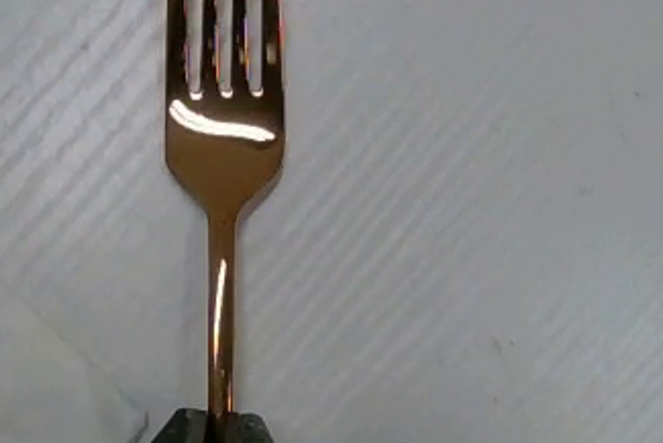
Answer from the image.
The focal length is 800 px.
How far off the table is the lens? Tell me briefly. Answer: The camera is at 15.5 cm.
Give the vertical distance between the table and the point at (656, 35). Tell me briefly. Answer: It's 0.0 cm up.
